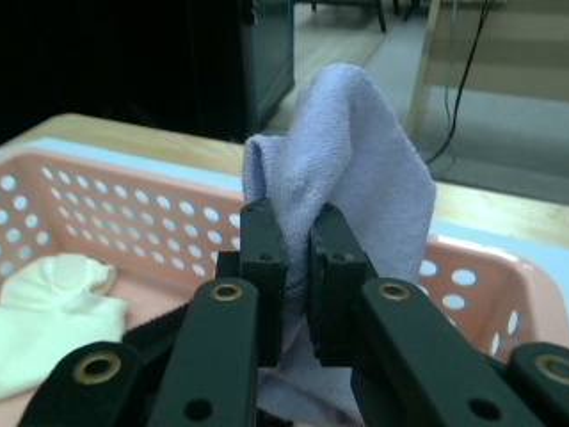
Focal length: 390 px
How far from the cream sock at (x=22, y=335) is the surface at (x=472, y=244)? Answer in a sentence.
I'd say 0.23 m.

